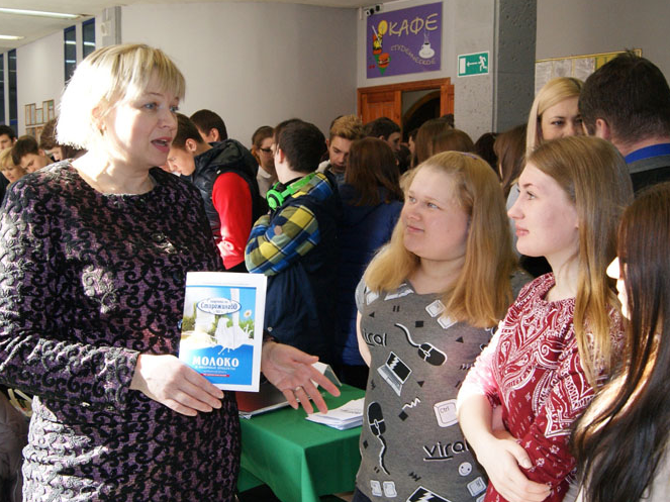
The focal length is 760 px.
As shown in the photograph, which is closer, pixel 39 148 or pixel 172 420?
pixel 172 420

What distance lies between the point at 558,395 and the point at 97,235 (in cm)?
92

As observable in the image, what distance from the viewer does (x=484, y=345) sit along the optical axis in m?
1.77

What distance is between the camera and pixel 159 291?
1.52 m

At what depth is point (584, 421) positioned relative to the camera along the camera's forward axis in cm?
122

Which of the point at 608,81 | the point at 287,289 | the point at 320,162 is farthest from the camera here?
the point at 320,162

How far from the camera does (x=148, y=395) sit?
4.67 ft

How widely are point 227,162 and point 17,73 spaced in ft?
41.6

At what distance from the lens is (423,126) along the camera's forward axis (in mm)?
4178

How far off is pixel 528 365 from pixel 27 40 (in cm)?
1441

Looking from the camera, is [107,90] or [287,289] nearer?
[107,90]

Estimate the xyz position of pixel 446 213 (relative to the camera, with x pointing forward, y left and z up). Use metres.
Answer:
(1.90, -0.28, 0.09)

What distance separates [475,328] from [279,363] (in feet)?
1.54

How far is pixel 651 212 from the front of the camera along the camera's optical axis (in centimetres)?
118

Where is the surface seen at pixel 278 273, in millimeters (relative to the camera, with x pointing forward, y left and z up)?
(3089, 226, -90)

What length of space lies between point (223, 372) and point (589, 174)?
2.76 feet

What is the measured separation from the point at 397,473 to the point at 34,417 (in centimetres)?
80

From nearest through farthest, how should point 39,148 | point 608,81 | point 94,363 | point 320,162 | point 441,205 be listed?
1. point 94,363
2. point 441,205
3. point 608,81
4. point 320,162
5. point 39,148

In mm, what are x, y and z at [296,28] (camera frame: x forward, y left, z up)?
(10406, 508, 2987)

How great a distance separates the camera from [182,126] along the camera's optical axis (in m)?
4.25

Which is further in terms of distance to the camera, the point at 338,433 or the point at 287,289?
the point at 287,289

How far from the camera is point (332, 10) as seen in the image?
10.6 m

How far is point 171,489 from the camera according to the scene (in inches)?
59.9
